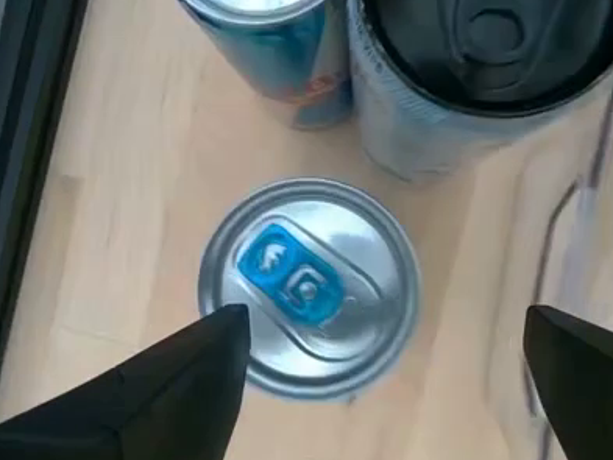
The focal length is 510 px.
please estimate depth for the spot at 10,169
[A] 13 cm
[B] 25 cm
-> B
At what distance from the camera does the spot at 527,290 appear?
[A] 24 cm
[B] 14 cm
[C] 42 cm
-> A
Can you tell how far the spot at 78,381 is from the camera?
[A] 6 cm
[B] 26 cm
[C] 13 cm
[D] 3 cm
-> B
